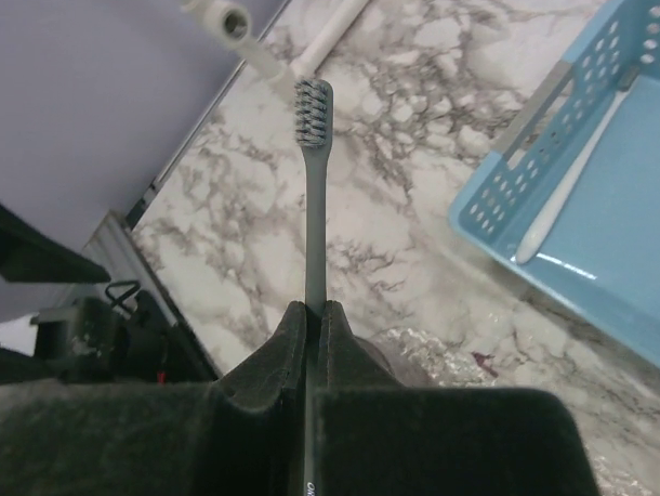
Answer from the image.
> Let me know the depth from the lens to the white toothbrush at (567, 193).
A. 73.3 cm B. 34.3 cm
B
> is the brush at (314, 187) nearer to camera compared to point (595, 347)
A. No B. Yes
B
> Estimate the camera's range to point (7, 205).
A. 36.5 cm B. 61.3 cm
B
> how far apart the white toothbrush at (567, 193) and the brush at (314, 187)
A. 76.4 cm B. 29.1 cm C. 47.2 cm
B
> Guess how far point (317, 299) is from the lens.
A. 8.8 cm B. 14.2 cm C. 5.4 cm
B
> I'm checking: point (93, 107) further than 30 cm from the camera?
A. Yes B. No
A
